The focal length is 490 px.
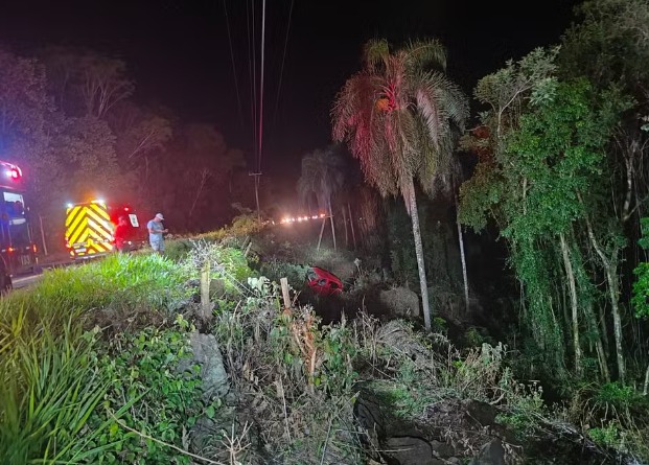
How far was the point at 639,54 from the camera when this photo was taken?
9.98 metres

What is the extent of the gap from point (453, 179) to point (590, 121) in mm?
10112

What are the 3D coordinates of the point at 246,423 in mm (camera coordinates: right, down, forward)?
(-725, 1768, 4551)

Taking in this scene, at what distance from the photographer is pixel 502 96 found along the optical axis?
11562mm

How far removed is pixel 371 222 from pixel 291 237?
6.51 metres

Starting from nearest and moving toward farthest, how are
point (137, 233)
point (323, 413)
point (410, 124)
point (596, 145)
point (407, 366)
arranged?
point (323, 413) < point (407, 366) < point (596, 145) < point (410, 124) < point (137, 233)

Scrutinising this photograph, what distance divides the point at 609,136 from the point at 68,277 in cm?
1092

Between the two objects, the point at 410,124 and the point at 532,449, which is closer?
the point at 532,449

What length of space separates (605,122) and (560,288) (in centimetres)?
552

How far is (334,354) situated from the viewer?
563 cm

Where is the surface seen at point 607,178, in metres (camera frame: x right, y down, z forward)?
(6.77, -1.30, 11.77)

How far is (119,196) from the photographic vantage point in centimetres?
2958

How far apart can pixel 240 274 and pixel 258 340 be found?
4.05 m

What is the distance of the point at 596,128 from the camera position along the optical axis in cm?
1017

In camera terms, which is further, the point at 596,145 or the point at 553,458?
the point at 596,145

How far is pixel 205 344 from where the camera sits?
5207 mm

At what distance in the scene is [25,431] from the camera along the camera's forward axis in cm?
329

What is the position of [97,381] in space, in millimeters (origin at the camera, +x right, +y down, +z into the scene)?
(-1890, 1245, 4102)

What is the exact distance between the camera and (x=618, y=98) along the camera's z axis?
10.2m

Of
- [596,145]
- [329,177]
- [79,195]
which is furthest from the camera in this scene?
[329,177]

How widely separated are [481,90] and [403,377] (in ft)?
26.6

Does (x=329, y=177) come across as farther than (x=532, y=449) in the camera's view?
Yes

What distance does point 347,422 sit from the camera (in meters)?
5.00
